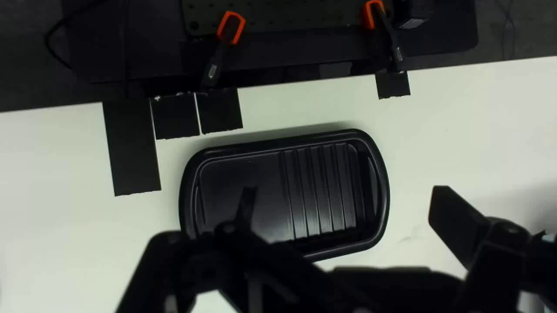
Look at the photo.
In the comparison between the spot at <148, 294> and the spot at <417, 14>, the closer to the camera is the spot at <148, 294>.
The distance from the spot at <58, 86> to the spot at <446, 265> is 111.5 cm.
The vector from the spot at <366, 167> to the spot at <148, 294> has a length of 37.6 cm.
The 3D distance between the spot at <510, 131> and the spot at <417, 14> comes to 23.3 cm.
